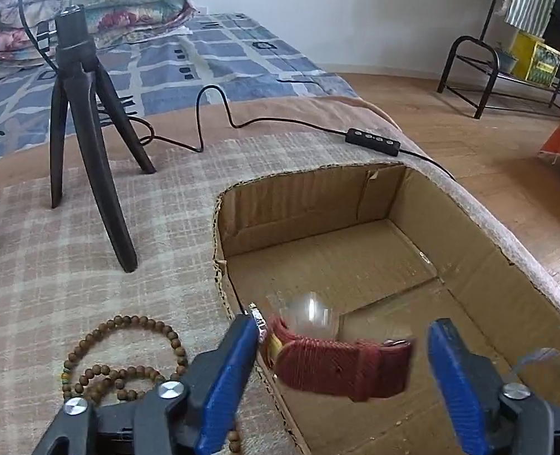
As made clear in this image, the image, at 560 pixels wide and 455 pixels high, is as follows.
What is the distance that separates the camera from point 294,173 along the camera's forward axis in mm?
240

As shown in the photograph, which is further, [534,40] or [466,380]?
[534,40]

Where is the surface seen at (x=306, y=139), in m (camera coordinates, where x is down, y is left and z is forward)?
(-0.107, -0.031, 0.410)

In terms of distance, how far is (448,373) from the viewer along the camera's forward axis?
82 mm

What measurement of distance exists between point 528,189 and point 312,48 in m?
1.183

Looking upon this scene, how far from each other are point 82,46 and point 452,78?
7.086 ft

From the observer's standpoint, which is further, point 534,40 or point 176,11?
point 534,40

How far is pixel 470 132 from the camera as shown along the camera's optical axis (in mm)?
1304

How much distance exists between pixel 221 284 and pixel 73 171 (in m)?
0.283

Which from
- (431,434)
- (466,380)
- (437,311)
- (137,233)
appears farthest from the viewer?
(137,233)

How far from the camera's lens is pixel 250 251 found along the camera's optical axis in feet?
0.860

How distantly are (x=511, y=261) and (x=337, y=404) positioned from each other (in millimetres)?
148

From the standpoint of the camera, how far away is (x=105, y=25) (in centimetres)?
76.1

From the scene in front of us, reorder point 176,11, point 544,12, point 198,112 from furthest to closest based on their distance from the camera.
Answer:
1. point 544,12
2. point 176,11
3. point 198,112

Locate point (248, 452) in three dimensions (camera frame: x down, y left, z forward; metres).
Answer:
(0.123, 0.023, 0.161)

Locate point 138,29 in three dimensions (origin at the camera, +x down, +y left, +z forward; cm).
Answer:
(-56.3, 43.6, 81.6)

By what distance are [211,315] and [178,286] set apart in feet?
0.119

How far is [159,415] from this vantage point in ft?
0.222

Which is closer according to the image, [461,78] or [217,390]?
[217,390]

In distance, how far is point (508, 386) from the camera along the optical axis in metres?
0.064

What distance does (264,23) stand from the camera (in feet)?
4.491

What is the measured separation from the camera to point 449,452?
15.2cm

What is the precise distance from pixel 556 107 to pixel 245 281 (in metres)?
3.168
